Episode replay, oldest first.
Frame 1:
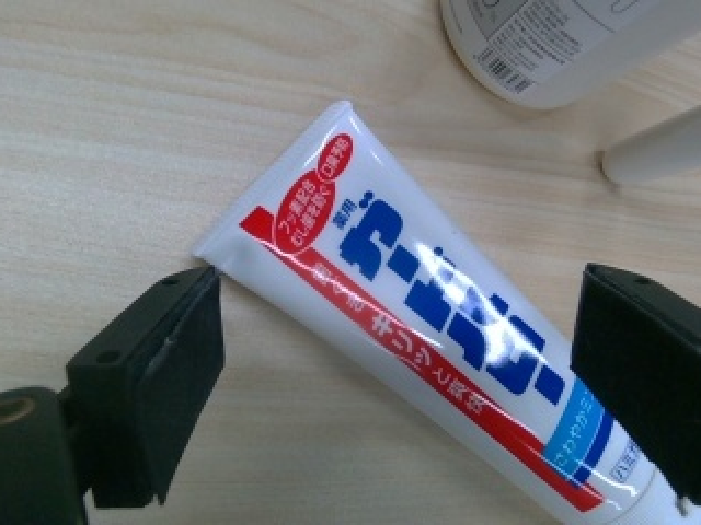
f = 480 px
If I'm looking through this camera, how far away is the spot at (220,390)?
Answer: Roughly 129 mm
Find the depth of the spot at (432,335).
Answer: Roughly 128 mm
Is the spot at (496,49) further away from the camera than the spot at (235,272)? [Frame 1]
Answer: Yes
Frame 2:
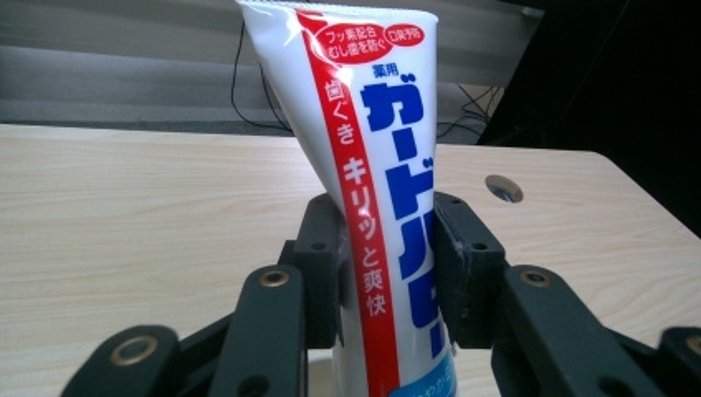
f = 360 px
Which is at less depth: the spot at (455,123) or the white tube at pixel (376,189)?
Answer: The white tube at pixel (376,189)
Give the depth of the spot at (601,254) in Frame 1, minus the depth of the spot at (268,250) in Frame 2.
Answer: -117 mm
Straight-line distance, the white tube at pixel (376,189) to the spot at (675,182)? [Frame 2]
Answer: Roughly 1326 mm
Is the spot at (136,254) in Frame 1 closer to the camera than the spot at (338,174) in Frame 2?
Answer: No
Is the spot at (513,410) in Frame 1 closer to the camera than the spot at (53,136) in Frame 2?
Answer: Yes
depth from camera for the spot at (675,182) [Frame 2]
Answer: Roughly 1028 mm
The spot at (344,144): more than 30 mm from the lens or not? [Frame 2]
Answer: Yes
